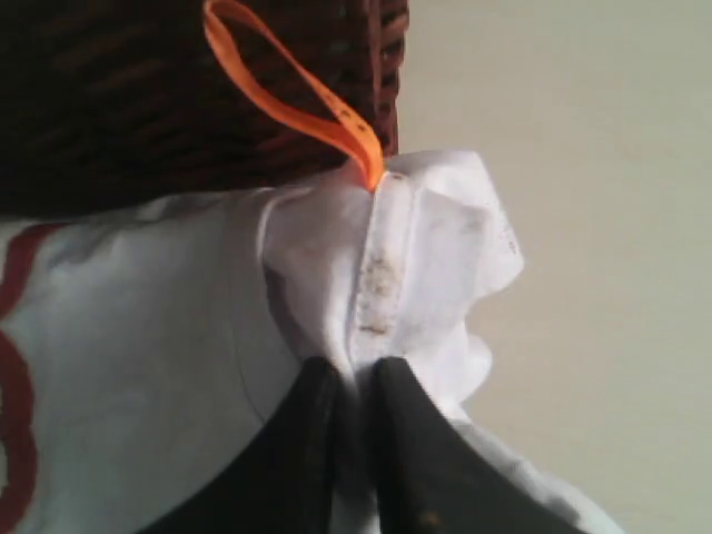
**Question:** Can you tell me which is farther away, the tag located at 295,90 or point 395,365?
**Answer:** The tag located at 295,90.

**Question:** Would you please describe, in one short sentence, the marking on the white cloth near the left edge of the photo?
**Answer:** It has thick, curved red markings.

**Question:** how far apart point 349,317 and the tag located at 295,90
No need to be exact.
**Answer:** About 9 cm.

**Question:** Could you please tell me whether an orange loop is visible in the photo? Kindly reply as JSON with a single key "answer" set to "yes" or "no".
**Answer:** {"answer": "yes"}

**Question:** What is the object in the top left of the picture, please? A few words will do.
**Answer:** a dark brown woven basket

